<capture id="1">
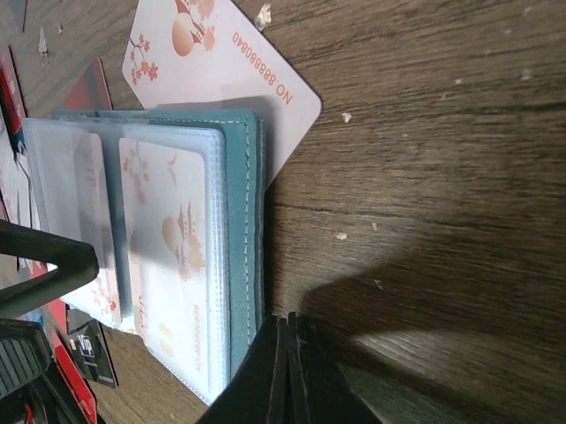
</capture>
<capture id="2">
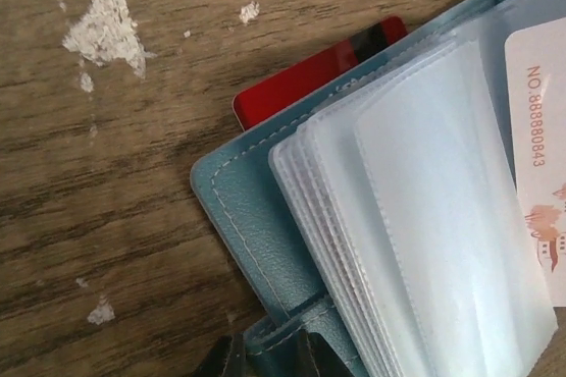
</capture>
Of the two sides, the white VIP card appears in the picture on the right.
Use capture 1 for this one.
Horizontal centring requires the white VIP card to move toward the right.
